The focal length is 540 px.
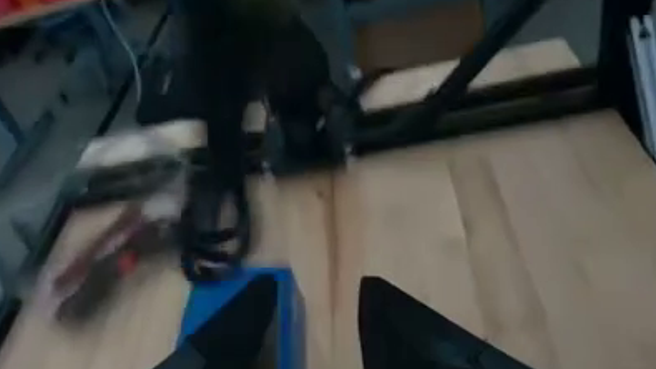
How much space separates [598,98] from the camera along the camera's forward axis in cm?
66.5

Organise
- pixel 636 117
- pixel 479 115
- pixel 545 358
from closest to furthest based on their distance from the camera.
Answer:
pixel 545 358
pixel 636 117
pixel 479 115

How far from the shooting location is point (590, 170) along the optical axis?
595 mm

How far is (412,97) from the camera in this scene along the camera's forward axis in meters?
0.776

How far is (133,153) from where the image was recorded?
84.2 centimetres

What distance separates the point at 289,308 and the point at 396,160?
0.405 metres

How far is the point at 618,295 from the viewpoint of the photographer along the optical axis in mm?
473

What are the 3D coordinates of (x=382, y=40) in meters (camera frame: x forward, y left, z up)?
(2.349, -0.225, 0.607)

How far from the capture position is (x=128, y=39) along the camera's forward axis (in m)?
3.703

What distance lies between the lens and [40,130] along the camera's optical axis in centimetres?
310.6

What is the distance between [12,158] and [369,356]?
3.266 meters

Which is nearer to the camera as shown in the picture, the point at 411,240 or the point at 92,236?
the point at 411,240

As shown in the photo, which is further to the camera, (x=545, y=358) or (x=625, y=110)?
(x=625, y=110)

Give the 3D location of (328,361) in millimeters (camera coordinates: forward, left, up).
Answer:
(480, 1, -160)

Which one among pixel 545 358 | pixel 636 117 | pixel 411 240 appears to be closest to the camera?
pixel 545 358

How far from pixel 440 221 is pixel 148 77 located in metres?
2.518

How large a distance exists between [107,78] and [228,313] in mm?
3594

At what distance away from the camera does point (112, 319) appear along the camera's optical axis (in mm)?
574

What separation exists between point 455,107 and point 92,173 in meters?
0.531

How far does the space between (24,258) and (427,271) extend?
484mm

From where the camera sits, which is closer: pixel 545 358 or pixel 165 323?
pixel 545 358

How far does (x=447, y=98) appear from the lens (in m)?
0.655

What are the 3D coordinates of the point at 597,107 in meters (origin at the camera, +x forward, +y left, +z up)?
(0.668, -0.314, 0.090)
